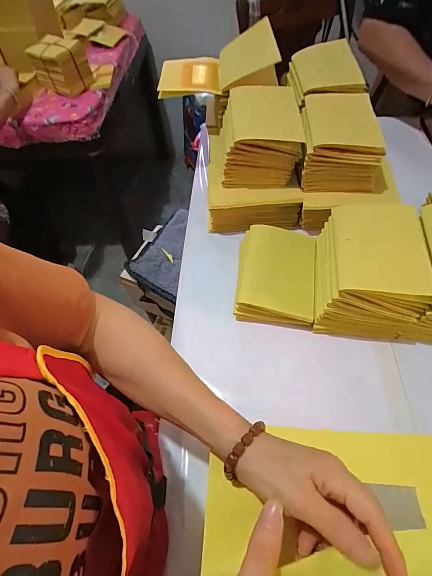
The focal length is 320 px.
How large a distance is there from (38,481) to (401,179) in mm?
830

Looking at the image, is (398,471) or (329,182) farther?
(329,182)

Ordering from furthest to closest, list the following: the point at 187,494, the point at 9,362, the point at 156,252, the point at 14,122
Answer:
the point at 14,122 > the point at 156,252 > the point at 187,494 > the point at 9,362

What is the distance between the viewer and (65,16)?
5.168 feet

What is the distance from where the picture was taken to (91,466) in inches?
7.73

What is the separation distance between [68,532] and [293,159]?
0.549 m

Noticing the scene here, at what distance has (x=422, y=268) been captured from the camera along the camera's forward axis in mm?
453

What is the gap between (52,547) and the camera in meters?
0.156

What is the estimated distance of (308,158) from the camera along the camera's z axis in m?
0.529

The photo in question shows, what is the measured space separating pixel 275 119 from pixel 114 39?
1308 mm

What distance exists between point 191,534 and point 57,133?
4.135 ft

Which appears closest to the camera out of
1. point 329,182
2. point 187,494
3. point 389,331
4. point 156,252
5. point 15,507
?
point 15,507

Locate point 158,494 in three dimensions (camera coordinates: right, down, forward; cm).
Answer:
(-6.4, 23.0, 35.9)

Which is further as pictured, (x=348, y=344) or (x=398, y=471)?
(x=348, y=344)

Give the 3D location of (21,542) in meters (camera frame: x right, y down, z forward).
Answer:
(-0.088, 0.115, 0.146)

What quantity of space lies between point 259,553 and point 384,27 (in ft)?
3.005

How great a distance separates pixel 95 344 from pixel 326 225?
0.394 metres

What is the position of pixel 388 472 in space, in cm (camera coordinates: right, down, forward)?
(15.5, 16.6, 29.0)

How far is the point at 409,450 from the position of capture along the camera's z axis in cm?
29.4

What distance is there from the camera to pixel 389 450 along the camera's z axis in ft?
0.980

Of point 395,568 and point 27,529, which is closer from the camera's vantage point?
point 27,529

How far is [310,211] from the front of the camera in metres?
0.575

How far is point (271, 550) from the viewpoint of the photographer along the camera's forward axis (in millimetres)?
209
